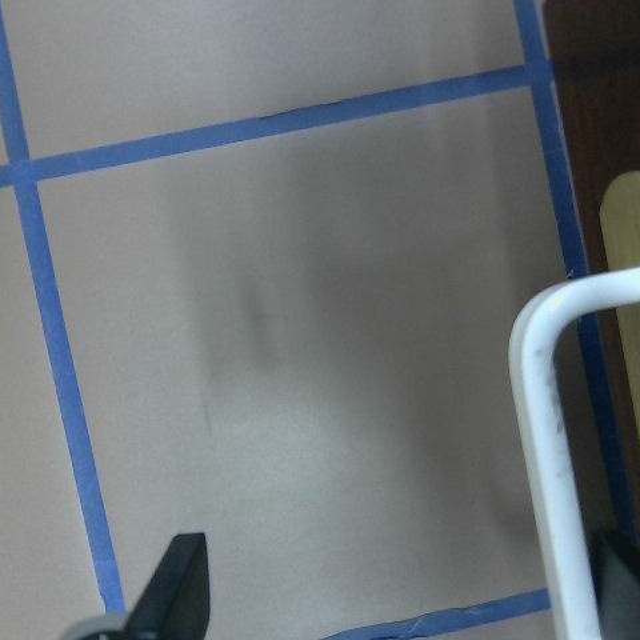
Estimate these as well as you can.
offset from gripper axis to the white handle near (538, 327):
Right: 4.1 cm, up: 5.4 cm
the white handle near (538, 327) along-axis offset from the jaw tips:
1.9 cm
